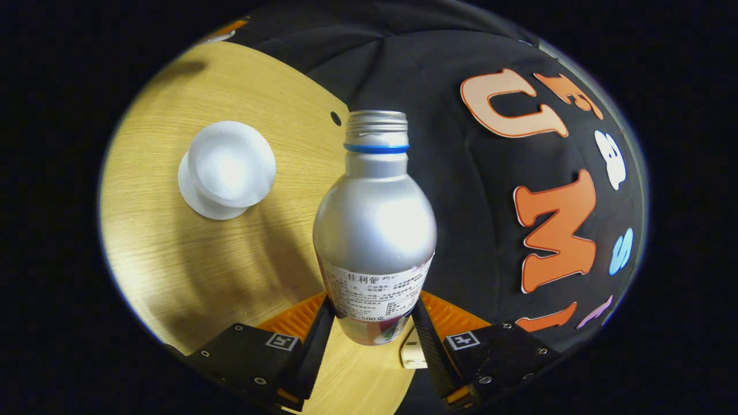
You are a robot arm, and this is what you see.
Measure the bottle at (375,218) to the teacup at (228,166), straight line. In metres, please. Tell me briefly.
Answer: Looks like 0.190 m.
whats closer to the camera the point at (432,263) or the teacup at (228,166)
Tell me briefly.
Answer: Going with the teacup at (228,166).
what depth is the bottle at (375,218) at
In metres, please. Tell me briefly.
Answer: Somewhere near 0.071 m.
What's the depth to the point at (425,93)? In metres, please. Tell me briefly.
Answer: 0.431 m, roughly.
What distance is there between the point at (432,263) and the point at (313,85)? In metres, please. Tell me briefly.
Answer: I get 0.715 m.
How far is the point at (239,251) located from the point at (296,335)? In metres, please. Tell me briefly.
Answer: About 0.151 m apart.
